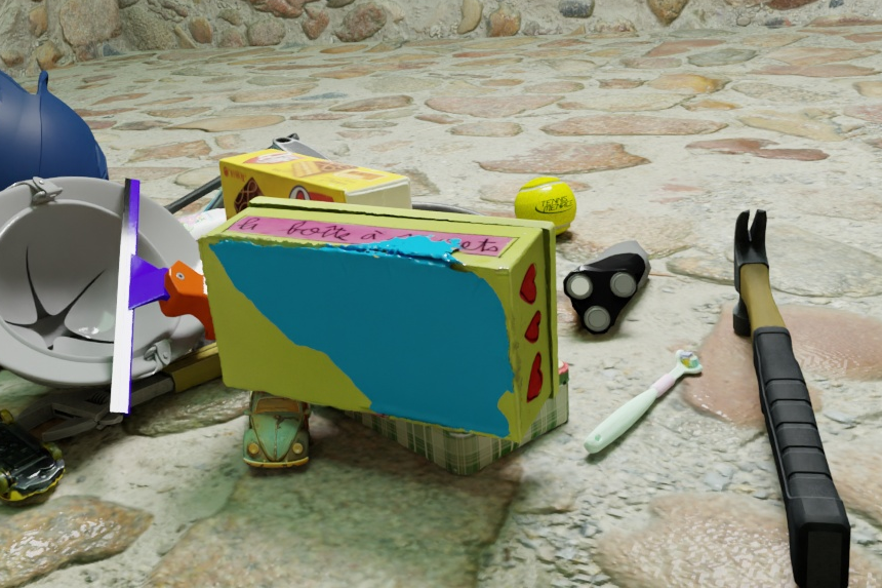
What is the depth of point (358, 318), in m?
0.568
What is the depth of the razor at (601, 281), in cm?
82.8
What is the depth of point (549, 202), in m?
0.984
